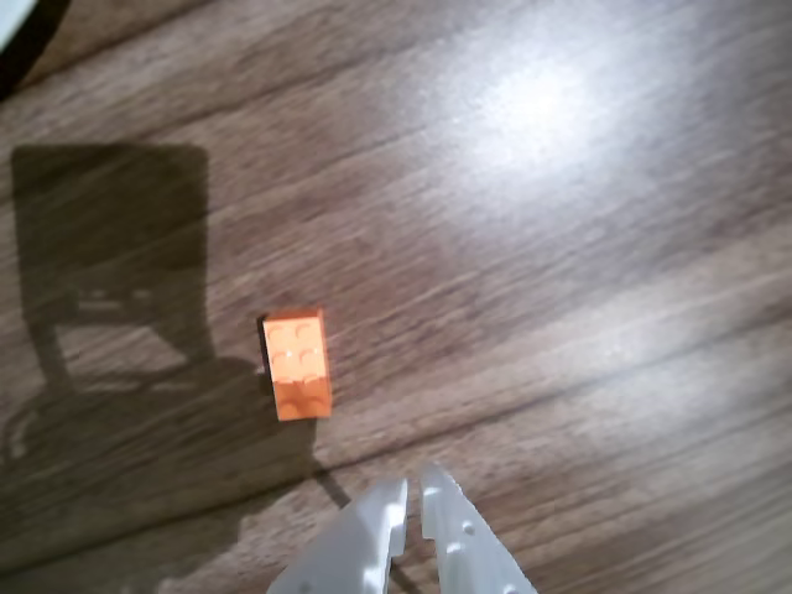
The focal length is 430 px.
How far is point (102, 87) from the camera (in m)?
0.118
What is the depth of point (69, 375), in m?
0.143
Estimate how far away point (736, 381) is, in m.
0.160
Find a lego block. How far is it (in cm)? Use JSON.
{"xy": [292, 334], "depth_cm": 13.1}
